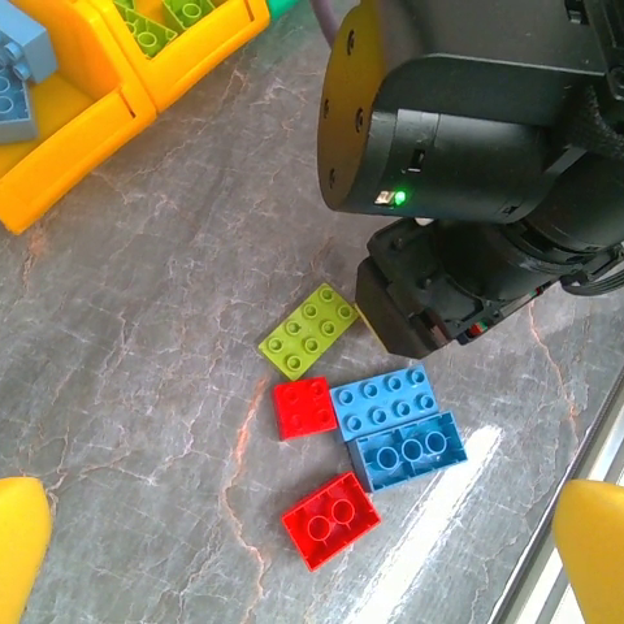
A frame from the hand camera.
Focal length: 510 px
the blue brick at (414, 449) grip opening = 3 centimetres
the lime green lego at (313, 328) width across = 3 centimetres
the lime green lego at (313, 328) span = 6 centimetres
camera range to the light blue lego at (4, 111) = 33 centimetres
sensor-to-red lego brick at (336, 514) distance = 29 centimetres
